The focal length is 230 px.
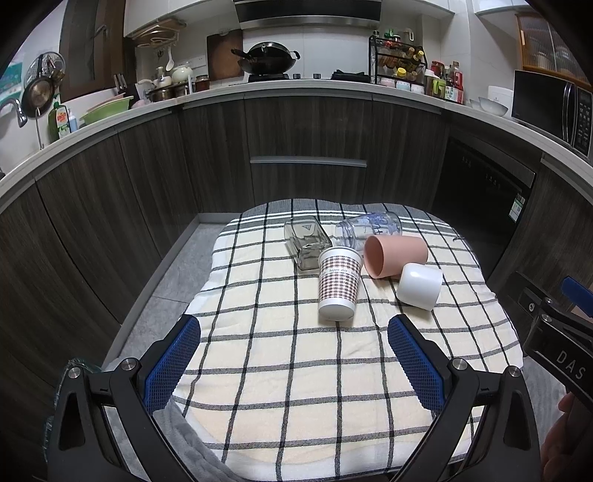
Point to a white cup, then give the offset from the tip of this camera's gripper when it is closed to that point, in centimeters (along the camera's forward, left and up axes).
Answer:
(421,286), offset (16.3, -18.7, -1.5)

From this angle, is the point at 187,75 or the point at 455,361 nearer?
the point at 455,361

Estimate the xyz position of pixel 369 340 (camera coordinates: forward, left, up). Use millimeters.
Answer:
(287, -106, -124)

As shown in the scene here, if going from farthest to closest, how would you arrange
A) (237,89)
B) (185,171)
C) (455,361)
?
1. (185,171)
2. (237,89)
3. (455,361)

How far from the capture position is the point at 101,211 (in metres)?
0.590

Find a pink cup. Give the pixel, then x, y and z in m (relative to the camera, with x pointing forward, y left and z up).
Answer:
(395,256), at (0.337, -0.162, -0.007)

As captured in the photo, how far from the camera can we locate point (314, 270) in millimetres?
399

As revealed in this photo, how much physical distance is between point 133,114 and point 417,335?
1.059 meters

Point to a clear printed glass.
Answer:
[369,230]

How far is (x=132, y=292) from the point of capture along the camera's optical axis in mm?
790

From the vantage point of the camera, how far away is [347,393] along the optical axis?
0.232m

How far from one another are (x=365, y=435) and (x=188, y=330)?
23.5cm

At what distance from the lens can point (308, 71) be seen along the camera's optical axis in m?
1.167

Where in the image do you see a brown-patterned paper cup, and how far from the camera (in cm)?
[339,284], 30.0 cm

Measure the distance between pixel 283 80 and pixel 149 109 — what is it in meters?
0.606

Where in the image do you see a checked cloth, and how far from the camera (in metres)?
(282, 371), 0.259 metres

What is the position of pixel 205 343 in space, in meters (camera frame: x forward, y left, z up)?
(0.287, 0.124, -0.129)

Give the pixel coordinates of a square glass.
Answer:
(306, 241)

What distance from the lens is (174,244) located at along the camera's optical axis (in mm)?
1117

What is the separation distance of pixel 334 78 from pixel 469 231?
98.2 cm

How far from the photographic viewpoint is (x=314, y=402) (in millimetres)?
226

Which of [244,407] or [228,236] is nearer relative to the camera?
[244,407]

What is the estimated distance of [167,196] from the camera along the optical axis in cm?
99.9
